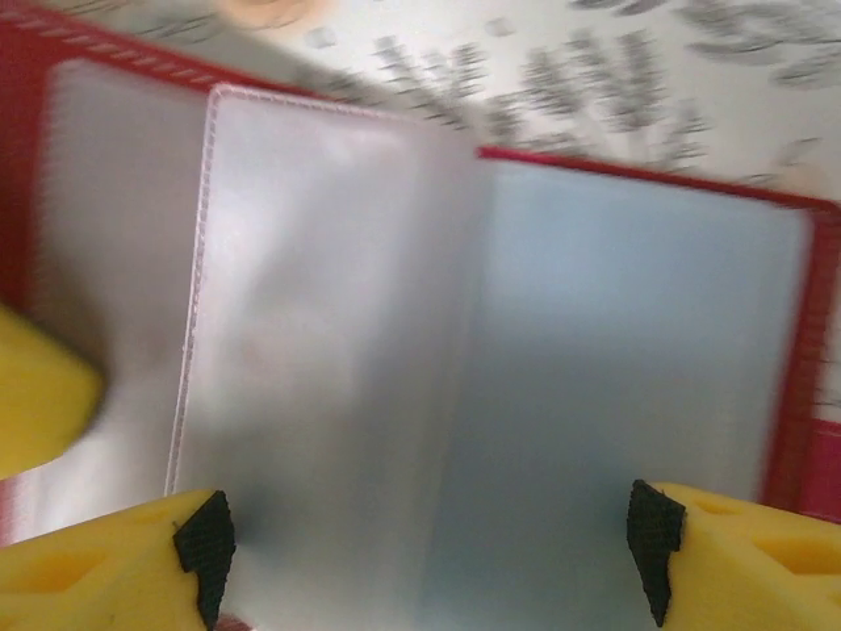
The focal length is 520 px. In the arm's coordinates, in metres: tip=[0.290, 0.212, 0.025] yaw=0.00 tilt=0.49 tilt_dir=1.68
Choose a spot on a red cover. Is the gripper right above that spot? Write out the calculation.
Red cover: pixel (42, 38)
Going straight down, the gripper lands at: (434, 485)
Gap right in the picture ~ -0.083 m
Gap up in the picture ~ 0.098 m
Picture right, in the arm's axes = (cos(yaw), sin(yaw)) = (cos(0.00), sin(0.00)) = (1.000, 0.000)
Picture up, in the arm's axes = (-sin(yaw), cos(yaw)) = (0.000, 1.000)
Move = gap right * picture right + gap up * picture up = -0.083 * (1.000, 0.000) + 0.098 * (0.000, 1.000) = (-0.083, 0.098) m
Target = tip + move = (0.290, 0.212) + (-0.083, 0.098) = (0.207, 0.310) m
Length of the move = sqrt((-0.083)**2 + 0.098**2) = 0.128 m
Lined up (within 0.02 m)? 0.128 >= 0.02, so no
